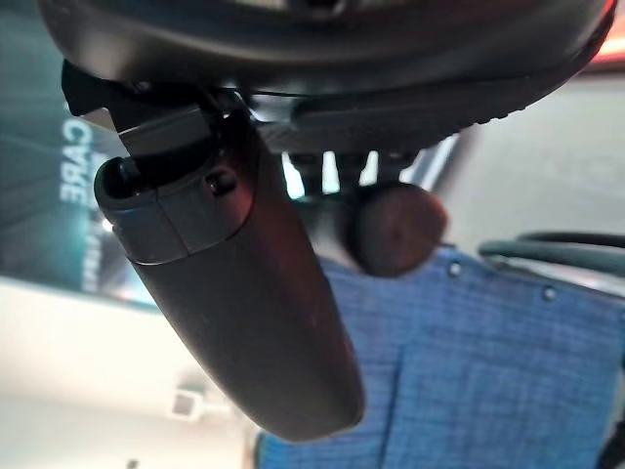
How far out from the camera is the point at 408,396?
0.272 meters

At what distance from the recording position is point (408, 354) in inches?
10.82

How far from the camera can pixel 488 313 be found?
299mm

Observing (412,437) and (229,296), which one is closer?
(229,296)

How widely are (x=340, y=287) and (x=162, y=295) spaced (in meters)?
0.206

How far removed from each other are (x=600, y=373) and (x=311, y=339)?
1.419 ft

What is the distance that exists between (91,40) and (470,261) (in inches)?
12.69

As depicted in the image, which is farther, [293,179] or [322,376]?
[293,179]

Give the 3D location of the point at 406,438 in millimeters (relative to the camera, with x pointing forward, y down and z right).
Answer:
(269, 179, 87)

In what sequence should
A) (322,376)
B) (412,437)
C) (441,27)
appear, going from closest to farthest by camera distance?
(441,27)
(322,376)
(412,437)

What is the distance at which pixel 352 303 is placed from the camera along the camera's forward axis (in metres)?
0.263

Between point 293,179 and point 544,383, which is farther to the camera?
point 544,383

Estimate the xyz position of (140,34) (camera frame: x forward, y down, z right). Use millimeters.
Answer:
(42, -30, -24)

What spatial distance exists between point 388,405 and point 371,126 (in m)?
0.270

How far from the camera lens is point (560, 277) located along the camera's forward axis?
0.322 m

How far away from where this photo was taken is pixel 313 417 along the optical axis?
0.080 m

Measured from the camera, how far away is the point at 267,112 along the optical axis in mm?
65

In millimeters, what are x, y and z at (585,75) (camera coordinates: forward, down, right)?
(832, -477, 782)

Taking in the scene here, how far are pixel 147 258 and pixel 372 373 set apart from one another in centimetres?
25.2

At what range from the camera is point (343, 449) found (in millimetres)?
251

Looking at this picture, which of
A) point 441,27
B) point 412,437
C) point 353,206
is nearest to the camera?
point 441,27

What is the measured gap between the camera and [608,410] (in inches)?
13.07

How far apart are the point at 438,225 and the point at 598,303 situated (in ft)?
1.098
